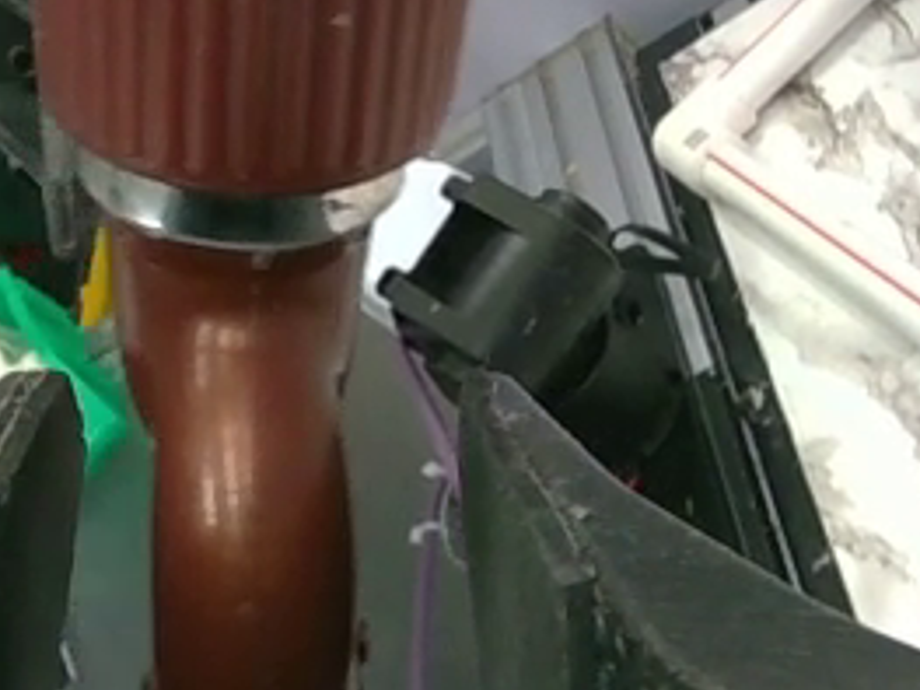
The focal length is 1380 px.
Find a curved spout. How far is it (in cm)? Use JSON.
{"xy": [246, 530], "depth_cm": 11.4}
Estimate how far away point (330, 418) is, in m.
0.121
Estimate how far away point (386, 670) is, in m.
0.629
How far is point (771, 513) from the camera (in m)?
0.545
